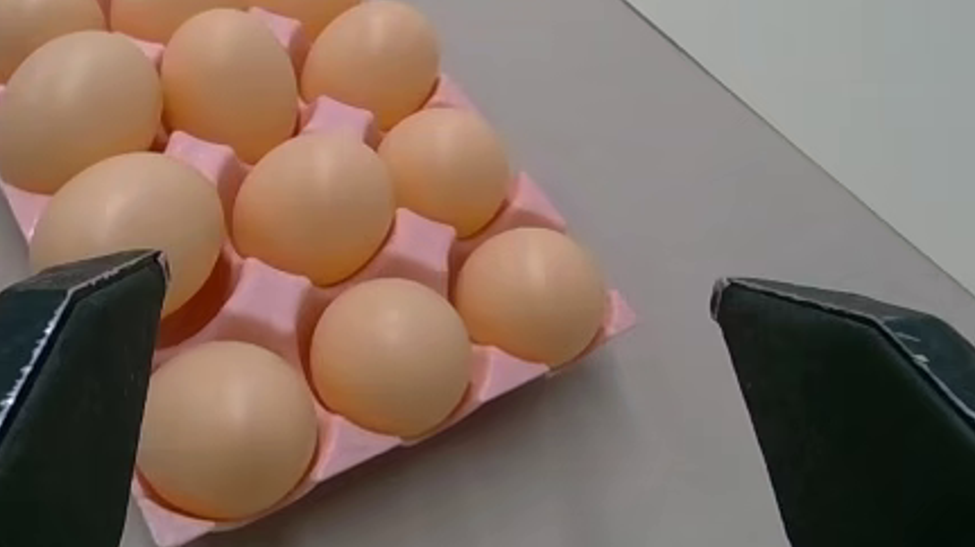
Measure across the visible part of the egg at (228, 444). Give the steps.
True span ≈ 3.8 cm
Endpoints: (228, 342), (228, 518)
Span in pixels = 518 − 342 = 176 px
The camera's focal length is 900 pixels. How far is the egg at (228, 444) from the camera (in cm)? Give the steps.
Distance from the camera = focal length × true span ÷ span in pixels = 900 × 3.8 ÷ 176 = 19.4 cm
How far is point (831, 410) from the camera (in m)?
0.080
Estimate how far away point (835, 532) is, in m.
0.080
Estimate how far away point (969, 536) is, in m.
0.063
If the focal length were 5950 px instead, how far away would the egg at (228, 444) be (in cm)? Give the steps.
Distance from the camera = focal length × true span ÷ span in pixels = 5950 × 3.8 ÷ 176 = 128.5 cm
